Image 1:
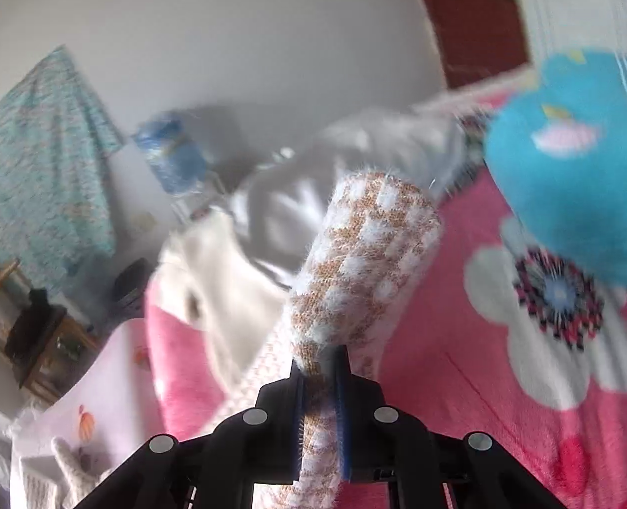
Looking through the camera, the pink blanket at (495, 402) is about 0.195 m away.
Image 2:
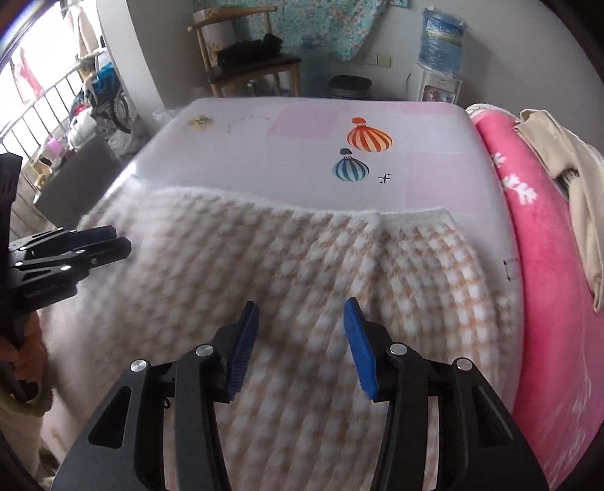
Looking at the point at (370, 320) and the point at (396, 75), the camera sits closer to the point at (370, 320).
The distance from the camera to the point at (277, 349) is 0.116 m.
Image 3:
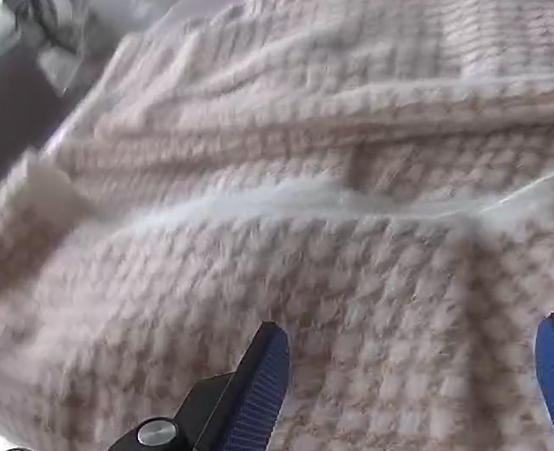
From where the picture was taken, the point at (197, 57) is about 0.378 m away.
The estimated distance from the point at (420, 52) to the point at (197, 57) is 0.174 m.
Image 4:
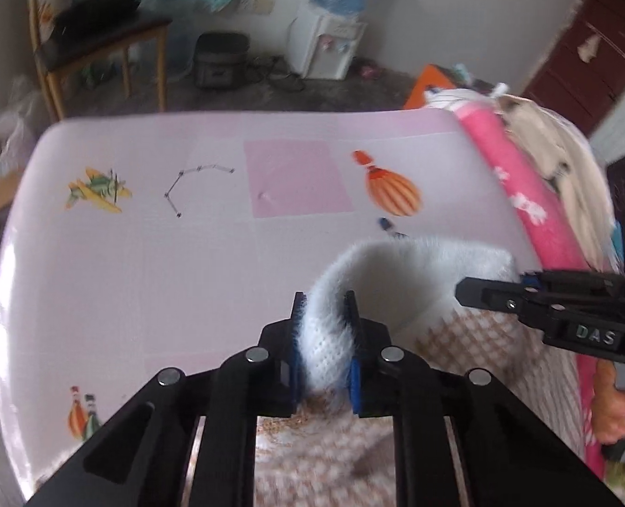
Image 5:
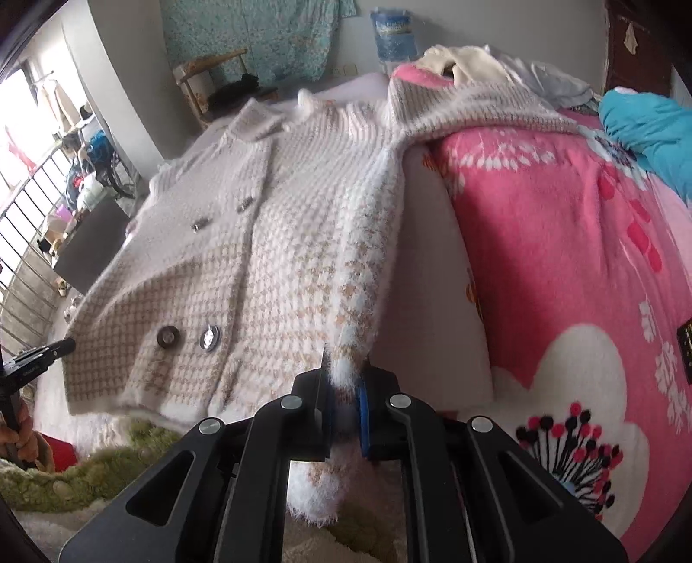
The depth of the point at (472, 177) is 0.258 m.
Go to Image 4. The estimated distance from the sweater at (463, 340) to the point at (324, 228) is 0.146 m.
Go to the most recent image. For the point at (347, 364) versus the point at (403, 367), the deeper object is the point at (403, 367).
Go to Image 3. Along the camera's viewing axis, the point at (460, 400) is 0.154 m out.
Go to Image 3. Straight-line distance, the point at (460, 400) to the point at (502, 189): 0.094 m.
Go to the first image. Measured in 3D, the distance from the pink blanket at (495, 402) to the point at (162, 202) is 1.717 m.
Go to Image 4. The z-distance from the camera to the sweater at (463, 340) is 0.162 m.
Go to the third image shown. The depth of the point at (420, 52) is 0.285 m.
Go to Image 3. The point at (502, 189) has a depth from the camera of 0.204 m.
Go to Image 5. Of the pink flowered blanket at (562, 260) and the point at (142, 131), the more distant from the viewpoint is the point at (142, 131).
